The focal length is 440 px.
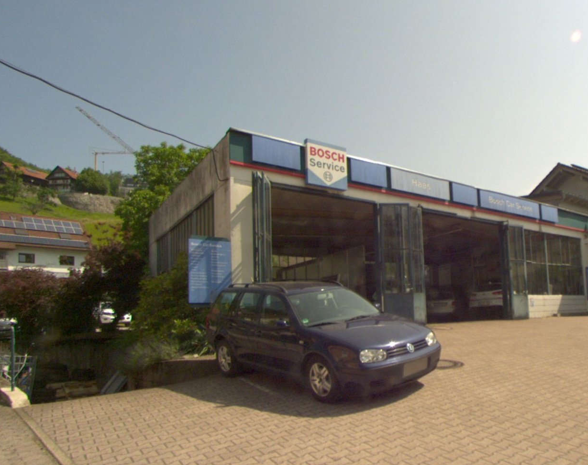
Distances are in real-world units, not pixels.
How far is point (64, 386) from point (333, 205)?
10.8m

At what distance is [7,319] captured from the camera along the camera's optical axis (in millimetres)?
17006

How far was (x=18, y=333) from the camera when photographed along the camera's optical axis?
691 inches

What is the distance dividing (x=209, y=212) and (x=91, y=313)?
8969 mm

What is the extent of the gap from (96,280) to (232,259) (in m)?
8.62

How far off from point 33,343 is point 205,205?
9323 mm

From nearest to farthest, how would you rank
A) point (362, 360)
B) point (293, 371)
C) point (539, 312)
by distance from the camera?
point (362, 360) < point (293, 371) < point (539, 312)

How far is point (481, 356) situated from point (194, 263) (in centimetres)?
647

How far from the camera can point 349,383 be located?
478 cm

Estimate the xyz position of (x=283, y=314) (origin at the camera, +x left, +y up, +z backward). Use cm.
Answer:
(10, -111, -609)

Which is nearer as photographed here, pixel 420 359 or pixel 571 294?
pixel 420 359

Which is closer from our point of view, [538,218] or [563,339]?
[563,339]

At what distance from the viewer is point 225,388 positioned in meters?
7.26

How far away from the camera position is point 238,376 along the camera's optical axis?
7078 millimetres

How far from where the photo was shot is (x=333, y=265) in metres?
15.7

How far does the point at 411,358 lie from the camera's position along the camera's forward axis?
5.10m

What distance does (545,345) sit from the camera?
346 inches

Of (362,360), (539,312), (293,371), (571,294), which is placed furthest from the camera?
(571,294)

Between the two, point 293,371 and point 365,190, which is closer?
point 293,371

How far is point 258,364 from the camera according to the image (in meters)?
6.21

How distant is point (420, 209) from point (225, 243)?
6127 millimetres

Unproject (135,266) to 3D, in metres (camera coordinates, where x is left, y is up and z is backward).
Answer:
(5.46, -1.37, -17.92)

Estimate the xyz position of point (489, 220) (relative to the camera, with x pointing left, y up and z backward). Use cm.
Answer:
(-723, 57, -1515)
